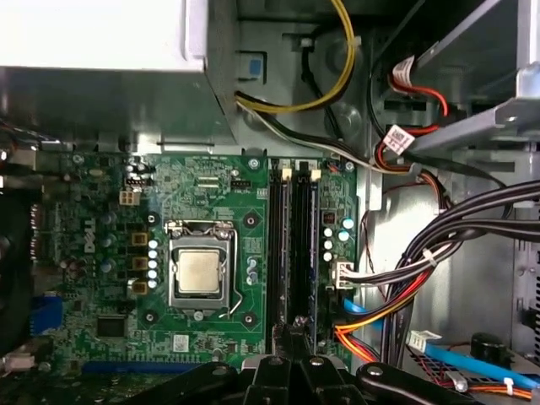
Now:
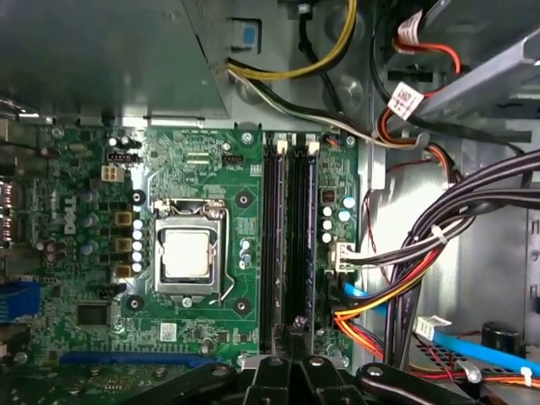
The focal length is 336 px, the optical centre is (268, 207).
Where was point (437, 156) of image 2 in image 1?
[429, 182]
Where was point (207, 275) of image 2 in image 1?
[218, 291]
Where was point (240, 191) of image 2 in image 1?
[247, 212]
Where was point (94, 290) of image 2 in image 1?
[112, 305]
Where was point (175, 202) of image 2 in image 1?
[187, 223]
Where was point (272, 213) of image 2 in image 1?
[277, 233]
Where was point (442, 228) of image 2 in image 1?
[432, 251]
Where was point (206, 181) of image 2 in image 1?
[215, 204]
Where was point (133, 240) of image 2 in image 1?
[149, 258]
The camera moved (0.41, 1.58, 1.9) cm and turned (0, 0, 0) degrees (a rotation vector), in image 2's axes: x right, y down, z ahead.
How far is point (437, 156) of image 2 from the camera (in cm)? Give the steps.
In image 1: (429, 182)
Lens distortion: small
Without the rotation = (429, 182) rotated by (0, 0, 0) degrees = (429, 182)
Parallax in y = 182 - 156 = 26 px
Pixels from centre = 182 - 207 = -25 px
Depth = (focal length * move down - pixels from centre * move ahead) / parallax = (336 * 1.58 - (-25) * 1.9) / 26 = (530.88 - (-47.5)) / 26 = 578.38 / 26 = 22.2 cm
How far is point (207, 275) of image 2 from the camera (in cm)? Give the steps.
In image 1: (218, 291)
Lens distortion: small
Without the rotation = (218, 291) rotated by (0, 0, 0) degrees = (218, 291)
Parallax in y = 291 - 275 = 16 px
Pixels from centre = 291 - 207 = 84 px
Depth = (focal length * move down - pixels from centre * move ahead) / parallax = (336 * 1.58 - 84 * 1.9) / 16 = (530.88 - 159.6) / 16 = 371.28 / 16 = 23.2 cm
